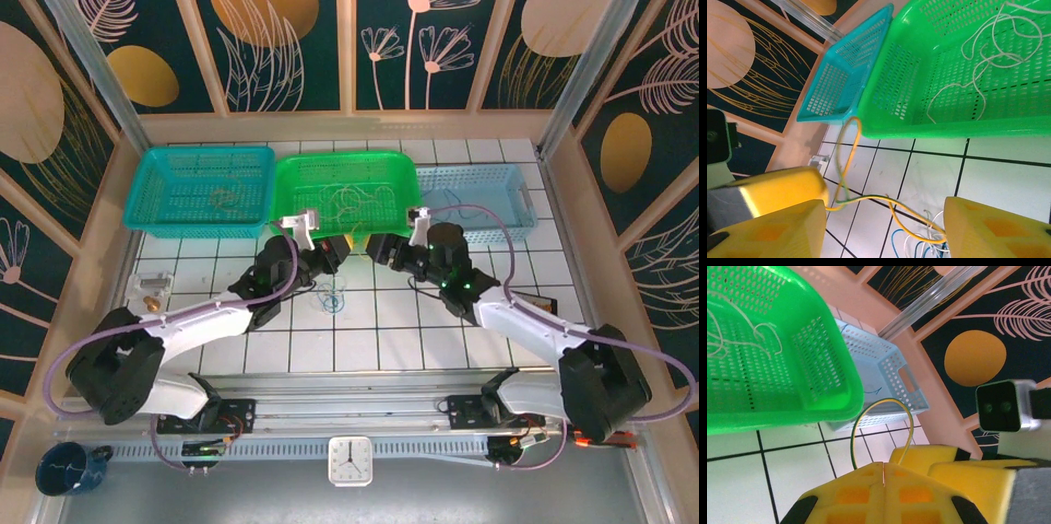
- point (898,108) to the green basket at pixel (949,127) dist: 19.3 centimeters
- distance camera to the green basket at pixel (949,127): 19.8 centimeters
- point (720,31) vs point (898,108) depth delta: 21.2 centimeters
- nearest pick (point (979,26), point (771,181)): Point (771,181)
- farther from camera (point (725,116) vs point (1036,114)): Point (1036,114)
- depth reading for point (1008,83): 27.2 centimeters
